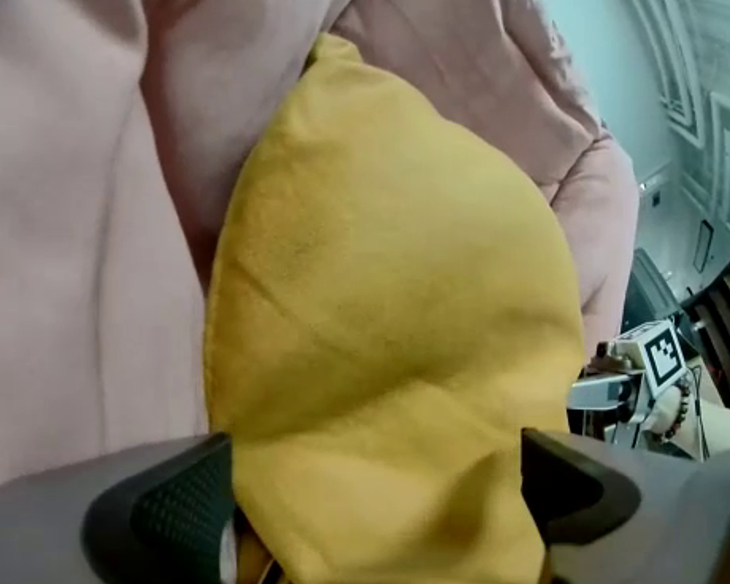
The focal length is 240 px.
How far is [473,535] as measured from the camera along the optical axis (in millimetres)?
64

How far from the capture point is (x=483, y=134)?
202 millimetres

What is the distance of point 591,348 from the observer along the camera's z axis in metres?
0.261

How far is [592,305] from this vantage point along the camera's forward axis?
0.268 m

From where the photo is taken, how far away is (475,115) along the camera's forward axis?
0.187 metres

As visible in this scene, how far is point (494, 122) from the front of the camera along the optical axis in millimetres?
194
